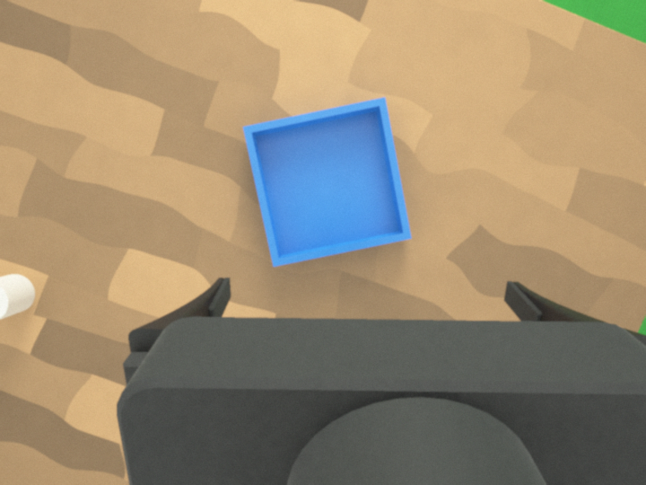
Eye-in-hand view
What's the camera's distance to the cylinder near (15, 295), in centimeters?
33.2cm.
Next, the distance between the tray near (327, 181) and the cylinder near (15, 295). (Unit: centimeters)
25.2cm.
Please tell me the depth of the point at (249, 27) as seen from the camera. (Unit: centimeters)
33.5cm.
Estimate the distance between the camera and the tray near (327, 181). (Unit: centimeters)
34.4cm.
